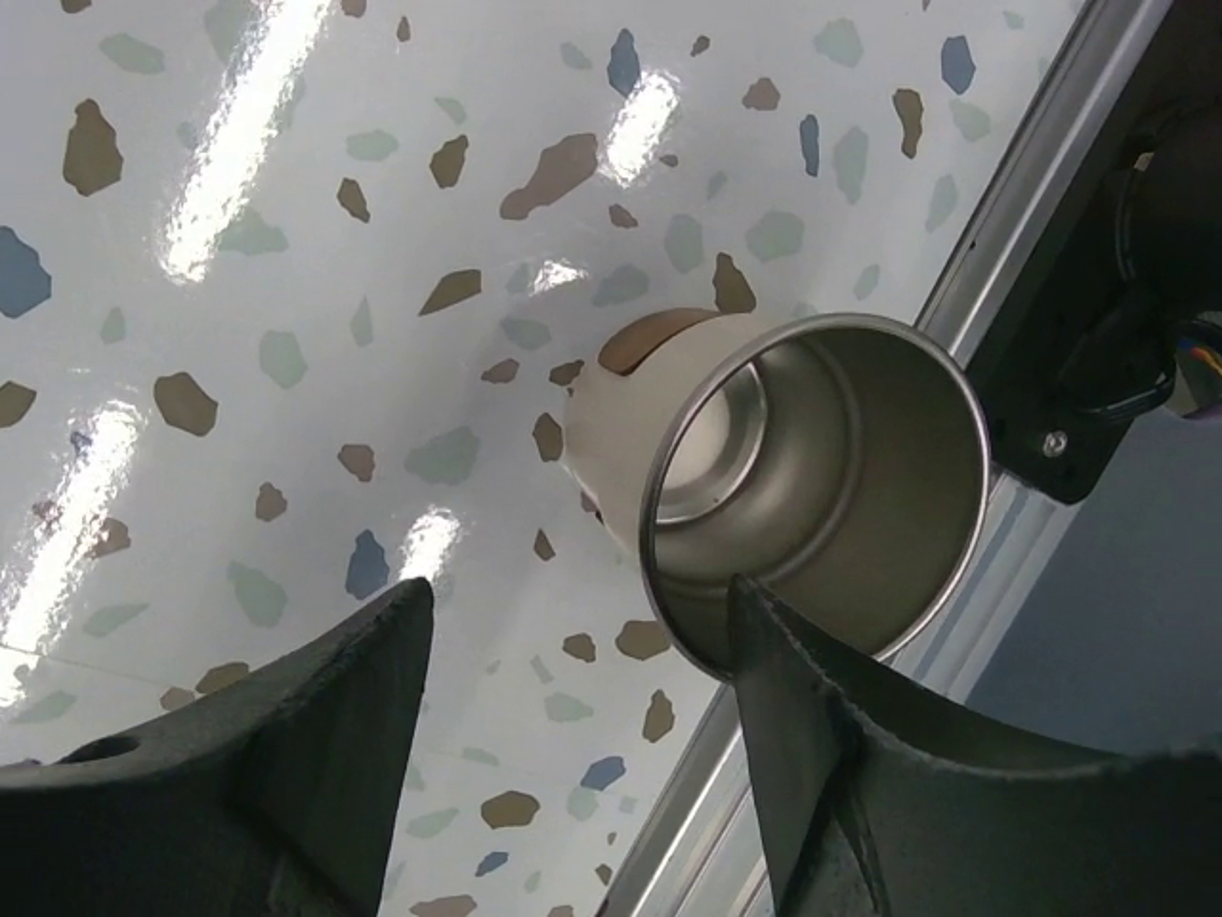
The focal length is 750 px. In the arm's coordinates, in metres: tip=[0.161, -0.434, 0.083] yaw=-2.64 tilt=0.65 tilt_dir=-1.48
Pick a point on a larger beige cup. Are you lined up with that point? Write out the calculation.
Larger beige cup: at (804, 457)
Going straight down, the gripper lands at: (521, 491)
Gap right in the picture ≈ 0.074 m
Gap up in the picture ≈ 0.012 m
Picture right, in the arm's axes = (cos(yaw), sin(yaw)) = (cos(-2.64), sin(-2.64)) = (-0.877, -0.481)
Picture up, in the arm's axes = (-sin(yaw), cos(yaw)) = (0.481, -0.877)
Move = gap right × picture right + gap up × picture up = 0.074 × (-0.877, -0.481) + 0.012 × (0.481, -0.877) = (-0.059, -0.046) m
Target = tip + move = (0.161, -0.434) + (-0.059, -0.046) = (0.102, -0.480) m
Length of the move = √((-0.059)² + (-0.046)²) = 0.075 m
Lined up (within 0.02 m)? 0.075 ≥ 0.02, so no
